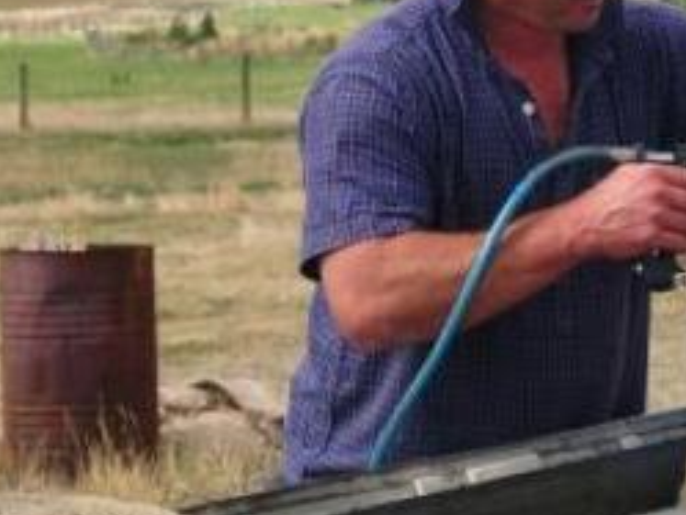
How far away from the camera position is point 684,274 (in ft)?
13.1

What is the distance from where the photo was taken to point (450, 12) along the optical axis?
415 cm

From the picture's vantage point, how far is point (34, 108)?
48.2 meters

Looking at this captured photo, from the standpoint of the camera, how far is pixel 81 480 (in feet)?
30.4

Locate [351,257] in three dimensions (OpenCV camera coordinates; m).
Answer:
(0.01, 0.00, 3.89)

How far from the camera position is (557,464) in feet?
13.1

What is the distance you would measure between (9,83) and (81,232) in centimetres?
4362

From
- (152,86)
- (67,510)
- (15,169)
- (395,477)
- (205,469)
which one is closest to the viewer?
(67,510)

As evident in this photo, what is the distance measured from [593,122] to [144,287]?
5576mm

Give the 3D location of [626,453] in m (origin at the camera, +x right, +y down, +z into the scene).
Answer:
(0.44, 0.30, 4.13)

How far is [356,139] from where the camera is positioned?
3.96 m

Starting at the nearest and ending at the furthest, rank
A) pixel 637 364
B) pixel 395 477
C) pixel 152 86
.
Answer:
1. pixel 395 477
2. pixel 637 364
3. pixel 152 86

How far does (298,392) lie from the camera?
14.2 ft

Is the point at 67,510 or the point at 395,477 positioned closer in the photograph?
the point at 67,510

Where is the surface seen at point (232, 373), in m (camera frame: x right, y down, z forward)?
(-0.58, 0.61, 14.01)

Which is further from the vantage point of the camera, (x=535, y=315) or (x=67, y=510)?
(x=535, y=315)

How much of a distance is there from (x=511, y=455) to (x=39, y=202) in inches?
852

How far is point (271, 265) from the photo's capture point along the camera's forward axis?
19.3 metres

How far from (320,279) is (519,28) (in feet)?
1.78

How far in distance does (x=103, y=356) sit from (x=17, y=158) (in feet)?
80.2

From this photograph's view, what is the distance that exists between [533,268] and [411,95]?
366 mm

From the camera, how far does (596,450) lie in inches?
161

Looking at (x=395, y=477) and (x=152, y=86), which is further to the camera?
(x=152, y=86)
